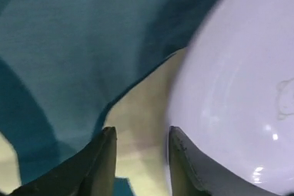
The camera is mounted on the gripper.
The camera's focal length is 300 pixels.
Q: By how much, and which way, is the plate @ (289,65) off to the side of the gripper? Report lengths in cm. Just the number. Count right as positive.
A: 8.3
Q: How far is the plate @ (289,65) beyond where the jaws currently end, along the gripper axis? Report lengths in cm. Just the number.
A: 4.0
